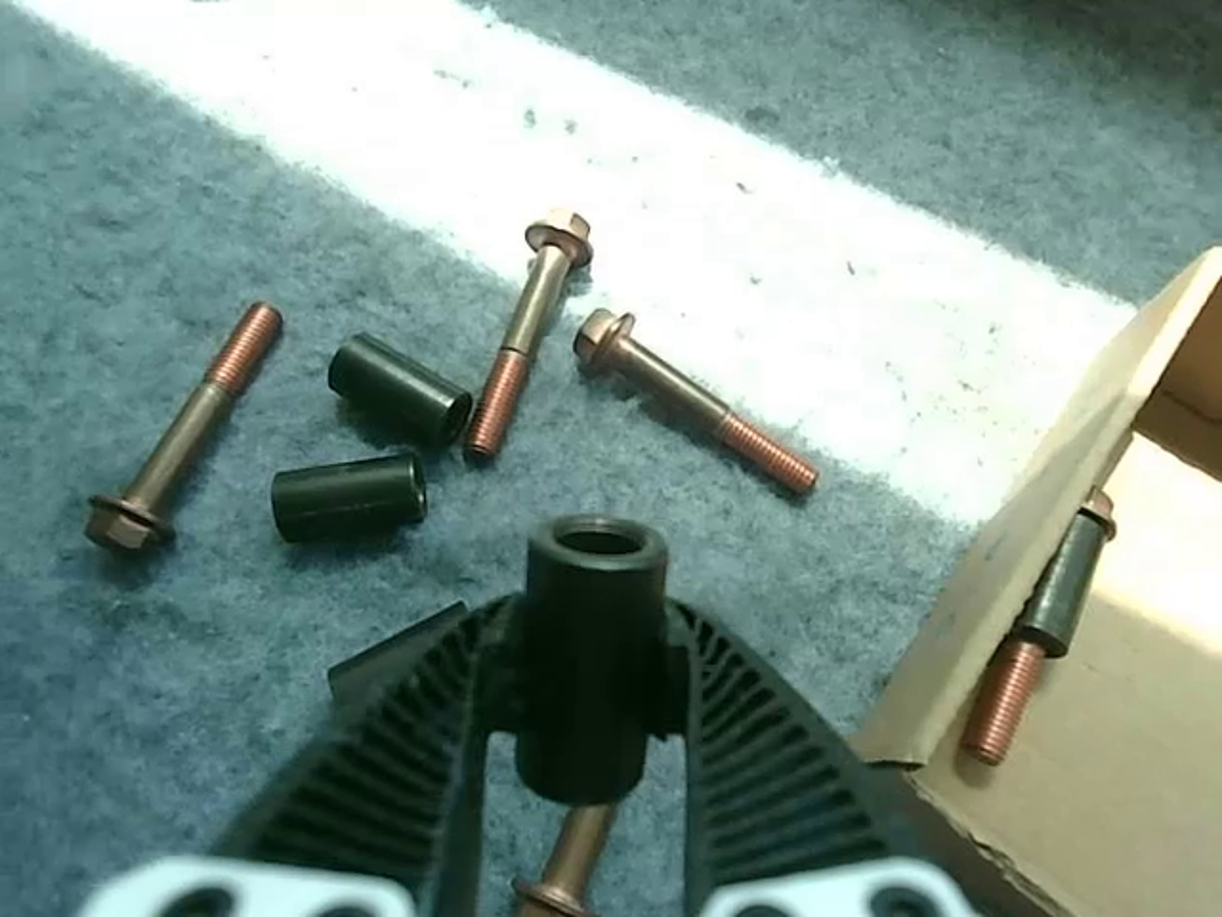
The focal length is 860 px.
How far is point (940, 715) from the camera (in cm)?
16.1
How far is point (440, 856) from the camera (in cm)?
8.1
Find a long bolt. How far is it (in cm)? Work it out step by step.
Location: (604, 344)
Edge pixels: (583, 326), (804, 458)
Apparent size = sqrt((804 - 583)^2 + (458 - 326)^2) = 257 px
Real size ≈ 6.9 cm
Distance = focal length * real size / apparent size = 860 * 6.9 / 257 = 23.1 cm
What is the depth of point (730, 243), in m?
0.263
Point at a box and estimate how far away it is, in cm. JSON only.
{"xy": [1096, 816], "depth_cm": 20.3}
